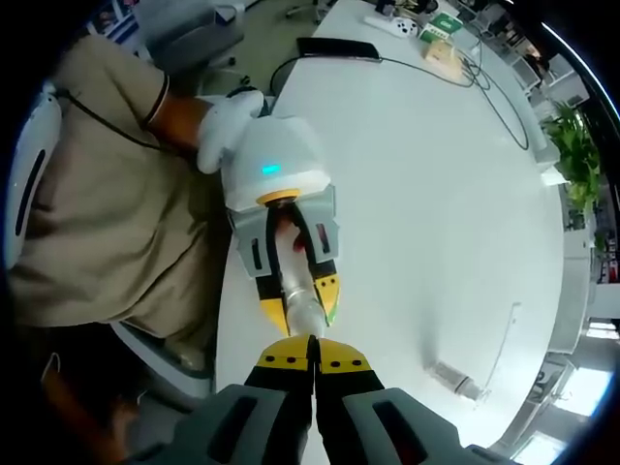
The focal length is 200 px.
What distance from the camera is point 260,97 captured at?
104 mm

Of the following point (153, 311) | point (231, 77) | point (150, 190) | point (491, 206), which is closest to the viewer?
point (150, 190)

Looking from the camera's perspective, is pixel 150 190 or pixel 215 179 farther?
pixel 215 179

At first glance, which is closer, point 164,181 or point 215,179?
point 164,181

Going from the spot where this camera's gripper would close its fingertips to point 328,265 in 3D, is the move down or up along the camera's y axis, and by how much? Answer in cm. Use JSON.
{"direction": "up", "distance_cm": 3.1}

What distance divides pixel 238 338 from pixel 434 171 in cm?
36.7

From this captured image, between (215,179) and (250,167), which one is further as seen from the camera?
(215,179)

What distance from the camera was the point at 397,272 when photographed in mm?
249

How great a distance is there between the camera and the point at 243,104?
0.313 feet

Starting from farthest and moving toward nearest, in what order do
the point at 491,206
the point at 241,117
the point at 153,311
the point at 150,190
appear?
the point at 491,206 → the point at 153,311 → the point at 150,190 → the point at 241,117

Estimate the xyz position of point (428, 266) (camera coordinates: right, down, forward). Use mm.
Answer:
(154, 40, 258)

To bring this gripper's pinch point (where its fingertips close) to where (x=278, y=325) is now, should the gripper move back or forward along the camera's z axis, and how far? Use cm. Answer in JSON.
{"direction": "forward", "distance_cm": 5.6}

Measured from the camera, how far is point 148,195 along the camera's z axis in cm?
18.7

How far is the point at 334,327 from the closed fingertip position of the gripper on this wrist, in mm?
118

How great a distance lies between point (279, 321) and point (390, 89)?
1.286ft

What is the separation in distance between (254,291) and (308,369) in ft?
0.558

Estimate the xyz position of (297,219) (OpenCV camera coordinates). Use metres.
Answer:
(-0.018, -0.016, 0.175)

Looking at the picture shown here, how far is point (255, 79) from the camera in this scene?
1.052 meters

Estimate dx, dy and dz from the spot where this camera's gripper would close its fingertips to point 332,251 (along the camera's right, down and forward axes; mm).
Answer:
(1, -44, 52)

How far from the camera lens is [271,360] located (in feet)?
0.255

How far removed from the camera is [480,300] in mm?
274

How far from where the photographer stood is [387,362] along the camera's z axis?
0.239m

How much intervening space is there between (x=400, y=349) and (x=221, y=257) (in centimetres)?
28.3

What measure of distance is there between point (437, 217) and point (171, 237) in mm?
365

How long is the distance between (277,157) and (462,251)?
1.019ft

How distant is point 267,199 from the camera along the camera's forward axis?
11.3 centimetres

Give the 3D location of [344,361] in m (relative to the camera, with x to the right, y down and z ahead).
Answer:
(0.011, 0.054, 0.078)
